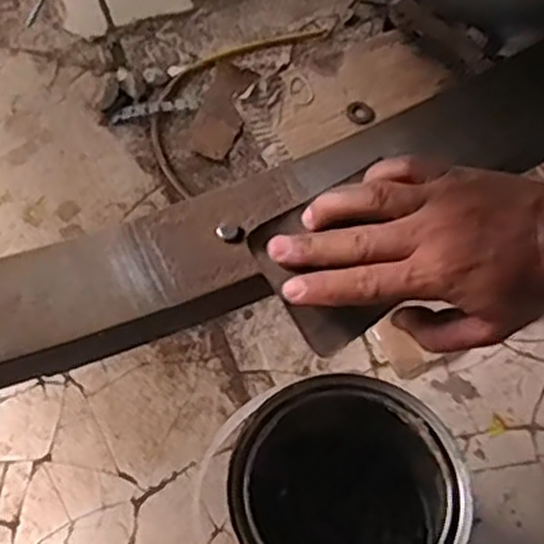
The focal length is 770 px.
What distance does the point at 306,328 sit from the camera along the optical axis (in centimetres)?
44.8

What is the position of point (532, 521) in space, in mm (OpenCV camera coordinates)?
(208, 200, 637)

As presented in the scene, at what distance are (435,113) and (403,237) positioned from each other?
11.7 cm

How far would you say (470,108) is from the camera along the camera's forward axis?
1.647 ft

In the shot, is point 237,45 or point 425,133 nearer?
point 425,133

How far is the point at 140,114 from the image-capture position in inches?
31.32

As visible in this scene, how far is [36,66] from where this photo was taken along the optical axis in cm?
82.8

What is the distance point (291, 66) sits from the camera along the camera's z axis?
831 millimetres

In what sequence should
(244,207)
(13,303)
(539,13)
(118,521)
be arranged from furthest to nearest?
1. (539,13)
2. (118,521)
3. (244,207)
4. (13,303)

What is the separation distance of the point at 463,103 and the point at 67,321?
0.925ft

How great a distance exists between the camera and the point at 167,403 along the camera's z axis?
0.677 meters

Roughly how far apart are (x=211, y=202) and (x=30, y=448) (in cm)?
32.0

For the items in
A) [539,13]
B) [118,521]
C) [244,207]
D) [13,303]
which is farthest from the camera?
[539,13]

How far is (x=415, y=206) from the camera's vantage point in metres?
0.432

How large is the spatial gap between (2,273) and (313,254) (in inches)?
6.80

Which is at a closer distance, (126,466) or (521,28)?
(126,466)

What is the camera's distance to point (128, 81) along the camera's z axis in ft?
2.656

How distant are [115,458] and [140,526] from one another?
0.061 metres

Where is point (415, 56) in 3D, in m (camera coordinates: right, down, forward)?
(0.152, -0.228, 0.835)

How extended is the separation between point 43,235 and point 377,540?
411mm

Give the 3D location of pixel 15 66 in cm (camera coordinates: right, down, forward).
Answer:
(-27.8, -22.3, 82.5)

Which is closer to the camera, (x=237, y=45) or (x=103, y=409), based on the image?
(x=103, y=409)

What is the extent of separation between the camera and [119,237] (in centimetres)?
44.6
